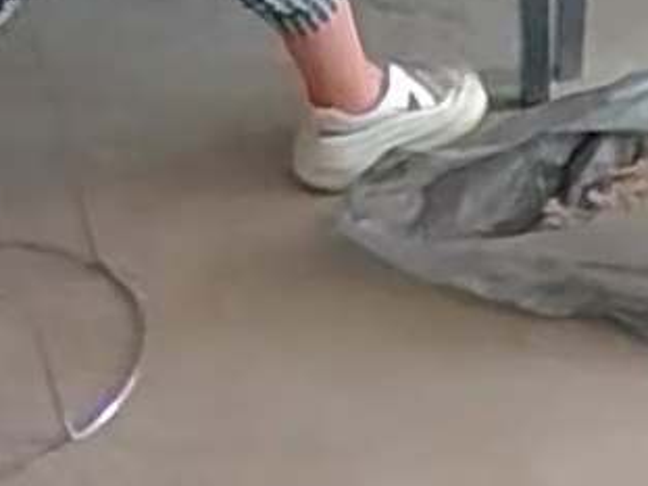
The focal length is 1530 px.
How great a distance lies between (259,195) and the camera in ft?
5.375

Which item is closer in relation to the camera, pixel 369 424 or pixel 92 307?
pixel 369 424

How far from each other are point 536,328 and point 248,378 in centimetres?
27.3

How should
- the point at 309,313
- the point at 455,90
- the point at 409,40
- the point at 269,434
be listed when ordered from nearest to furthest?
the point at 269,434 → the point at 309,313 → the point at 455,90 → the point at 409,40

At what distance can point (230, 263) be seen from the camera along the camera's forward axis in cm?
157.4

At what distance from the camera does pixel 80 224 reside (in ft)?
5.340

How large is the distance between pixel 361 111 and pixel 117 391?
44.0cm

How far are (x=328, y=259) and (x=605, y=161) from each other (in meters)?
0.294

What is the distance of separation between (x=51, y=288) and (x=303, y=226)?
0.266 metres

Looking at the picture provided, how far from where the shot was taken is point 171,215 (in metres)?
1.618

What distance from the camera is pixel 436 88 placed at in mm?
1693

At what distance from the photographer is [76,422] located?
139.9cm

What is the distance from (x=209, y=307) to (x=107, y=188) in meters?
0.212

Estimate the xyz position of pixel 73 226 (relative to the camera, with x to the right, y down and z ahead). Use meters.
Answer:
(-0.264, -0.018, 1.626)

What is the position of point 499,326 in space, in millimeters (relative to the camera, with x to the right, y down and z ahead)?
(164, 78, 1438)

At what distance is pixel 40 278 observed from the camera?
5.161 ft

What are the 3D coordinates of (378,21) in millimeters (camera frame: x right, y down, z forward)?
(70, -286, 1977)

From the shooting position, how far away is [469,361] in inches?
55.37

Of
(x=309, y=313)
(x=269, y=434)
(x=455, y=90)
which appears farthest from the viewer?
(x=455, y=90)

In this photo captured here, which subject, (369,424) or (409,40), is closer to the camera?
(369,424)

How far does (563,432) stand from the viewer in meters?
1.320

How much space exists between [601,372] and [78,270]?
547 millimetres

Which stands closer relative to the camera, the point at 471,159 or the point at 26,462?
the point at 26,462
